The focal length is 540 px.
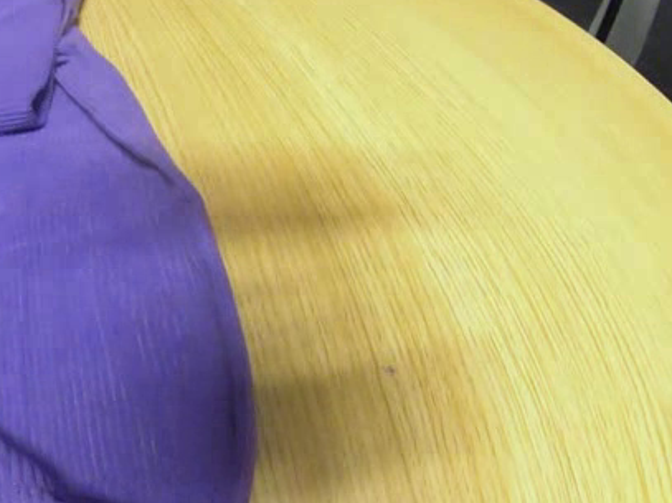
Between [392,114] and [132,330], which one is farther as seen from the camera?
[392,114]

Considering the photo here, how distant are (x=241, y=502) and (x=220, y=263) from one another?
89 millimetres

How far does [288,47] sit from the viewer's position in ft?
0.927

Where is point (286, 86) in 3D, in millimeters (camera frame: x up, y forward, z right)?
(94, 255, -18)

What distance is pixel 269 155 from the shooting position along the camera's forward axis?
0.221 metres

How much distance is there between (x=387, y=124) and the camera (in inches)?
9.76

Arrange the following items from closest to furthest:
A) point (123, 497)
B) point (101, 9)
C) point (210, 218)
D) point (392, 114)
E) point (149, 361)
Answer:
1. point (123, 497)
2. point (149, 361)
3. point (210, 218)
4. point (392, 114)
5. point (101, 9)

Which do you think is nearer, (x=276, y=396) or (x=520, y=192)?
(x=276, y=396)

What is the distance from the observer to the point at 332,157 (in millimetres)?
226

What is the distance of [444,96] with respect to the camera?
0.899 ft

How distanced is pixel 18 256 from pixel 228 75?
6.04 inches

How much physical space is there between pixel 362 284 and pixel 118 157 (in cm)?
11.0

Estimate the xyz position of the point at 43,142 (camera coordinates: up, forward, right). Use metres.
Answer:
(0.059, 0.198, -0.117)

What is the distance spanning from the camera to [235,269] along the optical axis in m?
0.182

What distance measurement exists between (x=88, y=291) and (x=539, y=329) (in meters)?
0.164

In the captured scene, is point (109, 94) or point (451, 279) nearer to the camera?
point (451, 279)

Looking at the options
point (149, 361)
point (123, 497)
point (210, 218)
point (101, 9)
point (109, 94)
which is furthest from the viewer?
point (101, 9)

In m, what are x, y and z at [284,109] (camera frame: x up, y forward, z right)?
(0.076, 0.243, -0.019)

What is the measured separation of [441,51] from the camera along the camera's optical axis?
30.8cm

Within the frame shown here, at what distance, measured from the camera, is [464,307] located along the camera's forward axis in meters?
0.190

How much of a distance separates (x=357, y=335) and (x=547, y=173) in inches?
5.90

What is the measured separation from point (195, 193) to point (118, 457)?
11.2cm

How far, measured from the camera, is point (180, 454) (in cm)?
13.4
